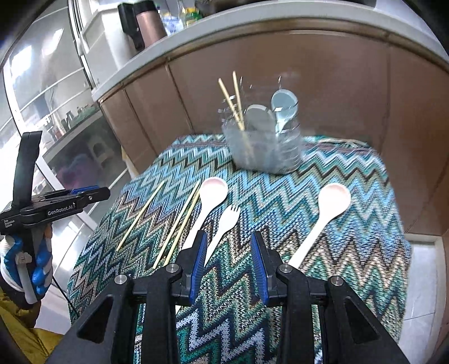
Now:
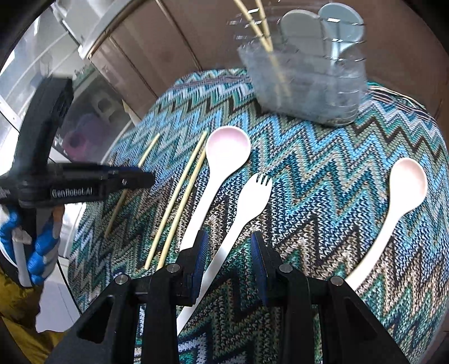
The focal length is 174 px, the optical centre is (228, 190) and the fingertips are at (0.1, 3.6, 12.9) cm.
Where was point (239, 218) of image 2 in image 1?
[219, 230]
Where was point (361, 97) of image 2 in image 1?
[307, 150]
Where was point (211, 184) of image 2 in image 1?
[202, 213]
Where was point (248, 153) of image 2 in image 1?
[226, 194]
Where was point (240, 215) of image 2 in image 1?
[220, 229]
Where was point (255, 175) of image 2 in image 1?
[230, 206]
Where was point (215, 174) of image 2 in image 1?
[205, 206]
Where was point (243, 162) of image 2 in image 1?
[223, 199]
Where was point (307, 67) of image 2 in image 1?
[262, 139]
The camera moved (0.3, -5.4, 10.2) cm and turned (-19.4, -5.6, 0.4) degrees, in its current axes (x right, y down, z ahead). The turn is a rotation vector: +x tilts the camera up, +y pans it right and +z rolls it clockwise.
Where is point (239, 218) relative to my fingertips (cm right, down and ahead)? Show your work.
In image 1: (219, 230)
Lens distortion: small
With the camera's turn undone = (219, 230) rotated by (19.4, 5.6, -0.4) degrees = (236, 170)
Shift in y = 170 - 218 = -48 px
Pixels from centre = 170 - 190 = -20 px
Depth = (focal length × move down - pixels from centre × move ahead) / shift = (174 × (-5.4) - (-20) × 10.2) / (-48) = (-939.6 - (-204)) / (-48) = -735.6 / (-48) = 15.3 cm
Right of the camera = (x - centre x) × depth / focal length = (239 - 228) × 15.3 / 174 = 1.0 cm
Down from the camera = (y - centre y) × depth / focal length = (218 - 190) × 15.3 / 174 = 2.5 cm
Offset = (right, down, depth) - fingertips = (1.0, 2.5, 15.3) - (0.1, 3.6, 12.9) = (0.9, -1.1, 2.4) cm
Would closing now pinch that exact spot? no
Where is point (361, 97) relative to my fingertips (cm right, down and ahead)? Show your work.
In image 1: (307, 150)
Lens distortion: too large to triangulate
Depth by eye ≈ 12.8 cm
Right of the camera ≈ 14.8 cm
Down from the camera ≈ -10.5 cm
Offset = (right, down, depth) - fingertips = (14.8, -10.5, 12.8) - (0.1, 3.6, 12.9) = (14.7, -14.1, -0.1) cm
Would closing now pinch that exact spot? no
